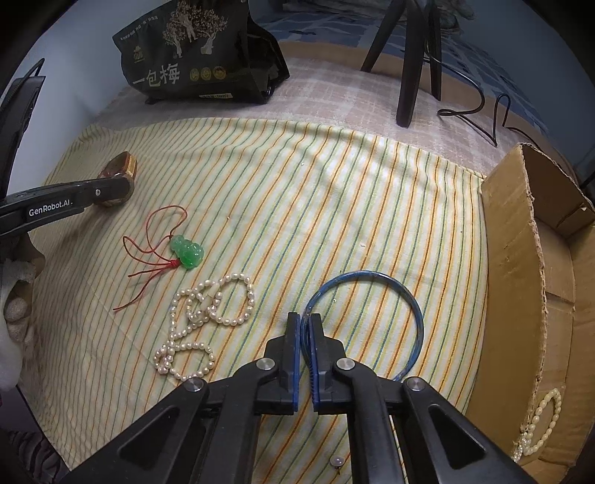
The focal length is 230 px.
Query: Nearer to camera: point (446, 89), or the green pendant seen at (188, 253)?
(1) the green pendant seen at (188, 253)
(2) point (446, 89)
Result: (1) the green pendant seen at (188, 253)
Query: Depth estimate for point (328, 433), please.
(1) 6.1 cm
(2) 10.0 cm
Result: (2) 10.0 cm
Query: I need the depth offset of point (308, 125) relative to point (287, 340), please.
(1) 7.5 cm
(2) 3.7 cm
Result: (1) 7.5 cm
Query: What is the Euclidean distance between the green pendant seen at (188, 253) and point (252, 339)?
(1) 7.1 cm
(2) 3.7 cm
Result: (1) 7.1 cm
